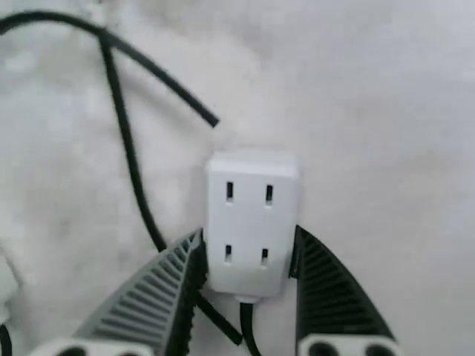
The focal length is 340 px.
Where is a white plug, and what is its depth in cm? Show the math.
Pixel: (253, 183)
Edges: (206, 224), (295, 227)
Span in the image = sqrt((295 - 206)^2 + (227 - 224)^2) = 89 px
Physical span ≈ 2.8 cm
Depth = focal length * physical span / span in the image = 340 * 2.8 / 89 = 10.7 cm
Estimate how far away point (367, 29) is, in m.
0.099
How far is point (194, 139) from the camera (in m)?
0.115
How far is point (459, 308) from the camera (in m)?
0.129
